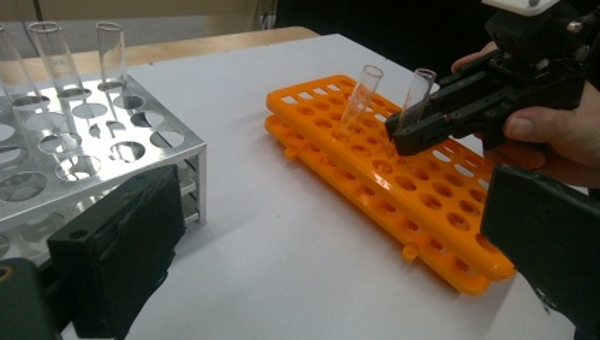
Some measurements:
Question: Can you tell how far the orange rack is from the camera? [cm] Just the number.
Answer: 23.0

Question: What's the span of the test tube @ (111, 40) along its longest direction? [cm] Just the number.
Answer: 4.1

Question: How far back from the lens is the test tube @ (111, 40)? [cm] Just the number.
Answer: 19.3

